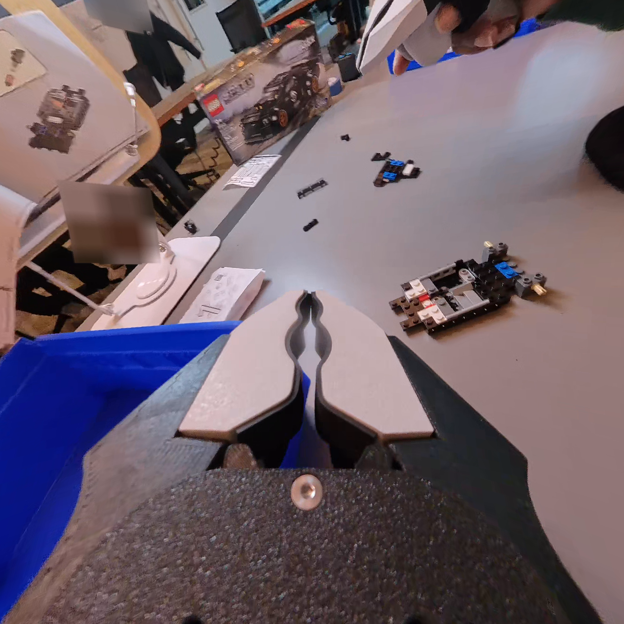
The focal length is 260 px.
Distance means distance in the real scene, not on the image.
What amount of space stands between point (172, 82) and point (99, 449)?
3192mm

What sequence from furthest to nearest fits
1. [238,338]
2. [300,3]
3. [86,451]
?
[300,3] → [86,451] → [238,338]

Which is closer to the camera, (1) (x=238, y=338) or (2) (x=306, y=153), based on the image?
(1) (x=238, y=338)

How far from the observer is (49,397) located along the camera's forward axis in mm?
274

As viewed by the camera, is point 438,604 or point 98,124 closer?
point 438,604

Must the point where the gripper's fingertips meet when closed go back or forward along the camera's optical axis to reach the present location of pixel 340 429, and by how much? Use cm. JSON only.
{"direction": "back", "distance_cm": 7.5}

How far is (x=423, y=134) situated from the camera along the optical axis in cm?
38.6

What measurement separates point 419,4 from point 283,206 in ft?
0.90

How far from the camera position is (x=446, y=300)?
0.22 metres

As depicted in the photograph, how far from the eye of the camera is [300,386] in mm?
78

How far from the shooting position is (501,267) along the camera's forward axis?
210mm

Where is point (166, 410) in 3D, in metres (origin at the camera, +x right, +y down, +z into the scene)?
(-0.037, 0.025, 0.067)

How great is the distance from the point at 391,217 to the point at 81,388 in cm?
40.9

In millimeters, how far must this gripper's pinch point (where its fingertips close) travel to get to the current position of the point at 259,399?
81

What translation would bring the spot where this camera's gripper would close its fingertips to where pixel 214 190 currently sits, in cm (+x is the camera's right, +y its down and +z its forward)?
(-22.1, -26.7, 45.1)

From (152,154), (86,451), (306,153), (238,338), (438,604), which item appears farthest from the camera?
(306,153)

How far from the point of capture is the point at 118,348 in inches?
8.67

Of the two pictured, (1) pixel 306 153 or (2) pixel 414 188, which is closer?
(2) pixel 414 188

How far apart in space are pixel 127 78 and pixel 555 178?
327.6 centimetres

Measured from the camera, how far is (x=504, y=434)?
0.520 feet

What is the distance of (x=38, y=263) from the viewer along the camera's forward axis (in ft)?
4.04

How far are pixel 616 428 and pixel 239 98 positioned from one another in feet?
2.29

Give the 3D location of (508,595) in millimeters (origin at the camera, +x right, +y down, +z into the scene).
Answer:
(29, 41, 38)

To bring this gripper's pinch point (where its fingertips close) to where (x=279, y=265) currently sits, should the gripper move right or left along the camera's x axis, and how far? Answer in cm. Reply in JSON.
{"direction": "left", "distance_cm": 4.1}

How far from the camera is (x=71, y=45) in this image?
0.29 m

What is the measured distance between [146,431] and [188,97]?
203.8 centimetres

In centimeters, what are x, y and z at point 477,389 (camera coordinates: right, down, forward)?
(11.2, 5.2, 17.7)
